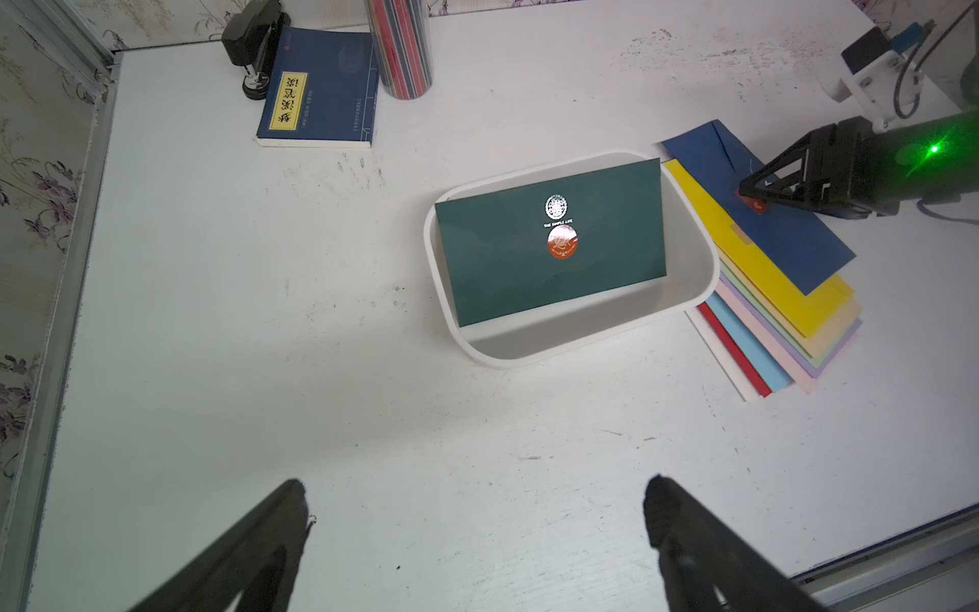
Does the green envelope at x=562, y=238 measure wider than 7 cm across? Format: JSON
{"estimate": true}
How long is the green envelope at x=562, y=238 in reality (centimetres)? Format: JSON
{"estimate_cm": 20.4}
In terms of depth, which comes first from the camera: the yellow label at x=293, y=79 or the white storage box at x=511, y=340? Format: JSON
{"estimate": "white storage box"}
Give the 3D distance separating the white storage box at x=511, y=340 and the yellow label at x=293, y=79. Measure in centimetres. Format: JSON
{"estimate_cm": 40.7}
